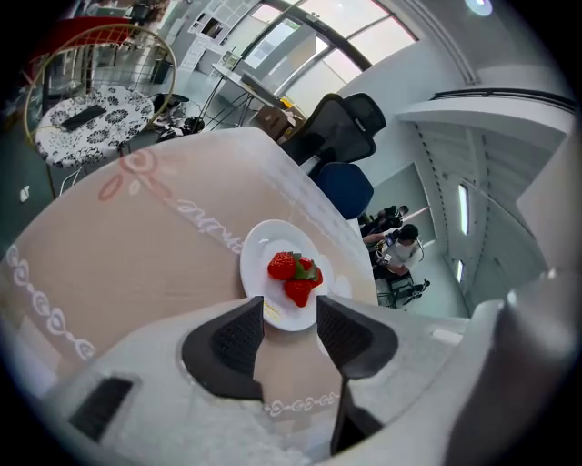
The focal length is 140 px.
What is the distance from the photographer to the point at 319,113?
0.695 meters

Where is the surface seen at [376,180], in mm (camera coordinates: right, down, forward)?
(2212, -1263, 3114)

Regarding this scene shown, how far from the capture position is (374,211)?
3722 millimetres

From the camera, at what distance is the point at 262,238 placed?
0.179 meters

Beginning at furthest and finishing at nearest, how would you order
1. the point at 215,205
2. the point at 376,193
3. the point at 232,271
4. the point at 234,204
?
the point at 376,193 → the point at 234,204 → the point at 215,205 → the point at 232,271

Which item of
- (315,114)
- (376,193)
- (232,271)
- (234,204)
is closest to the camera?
(232,271)

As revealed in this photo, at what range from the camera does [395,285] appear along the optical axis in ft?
12.484

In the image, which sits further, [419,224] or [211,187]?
[419,224]

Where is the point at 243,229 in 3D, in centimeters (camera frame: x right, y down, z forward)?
(-6.0, 0.0, 16.7)

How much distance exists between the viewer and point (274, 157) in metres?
0.324

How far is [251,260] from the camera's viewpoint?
0.505 feet

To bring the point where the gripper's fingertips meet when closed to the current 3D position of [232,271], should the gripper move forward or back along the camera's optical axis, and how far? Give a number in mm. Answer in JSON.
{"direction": "forward", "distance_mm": 22}

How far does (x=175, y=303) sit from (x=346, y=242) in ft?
1.327

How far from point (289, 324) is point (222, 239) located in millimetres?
125

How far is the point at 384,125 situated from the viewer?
2.161 ft

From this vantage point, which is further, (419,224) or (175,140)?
(419,224)

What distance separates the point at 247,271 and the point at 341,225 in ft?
1.206

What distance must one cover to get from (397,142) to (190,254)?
13.056ft

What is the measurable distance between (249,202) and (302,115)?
3.081 m

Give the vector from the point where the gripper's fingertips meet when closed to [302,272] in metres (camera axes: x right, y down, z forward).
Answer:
(0.006, 0.000, 0.055)

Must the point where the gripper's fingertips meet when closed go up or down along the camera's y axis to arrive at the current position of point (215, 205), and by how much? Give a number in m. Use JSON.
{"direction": "up", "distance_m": 0.083}

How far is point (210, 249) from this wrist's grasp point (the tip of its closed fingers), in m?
0.096

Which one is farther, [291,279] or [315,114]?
[315,114]

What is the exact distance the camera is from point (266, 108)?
7.312 feet

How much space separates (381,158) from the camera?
8.995ft

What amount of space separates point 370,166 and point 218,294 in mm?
3818

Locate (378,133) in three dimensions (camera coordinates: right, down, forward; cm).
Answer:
(195.4, -215.2, 239.6)
